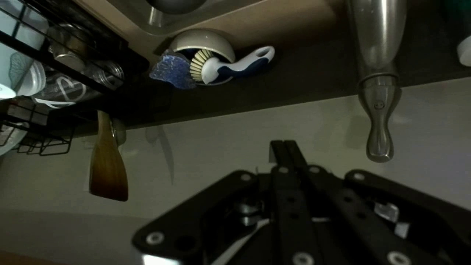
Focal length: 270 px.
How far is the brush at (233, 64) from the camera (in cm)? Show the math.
Real span ≈ 14.2 cm
Edges: (190, 67), (267, 63)
Span in pixels = sqrt((267 - 190)^2 + (67 - 63)^2) = 77 px
Depth = focal length * real span / span in pixels = 270 * 14.2 / 77 = 49.8 cm
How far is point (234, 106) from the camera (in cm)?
55.7
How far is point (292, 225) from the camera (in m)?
0.084
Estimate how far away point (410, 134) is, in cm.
40.8
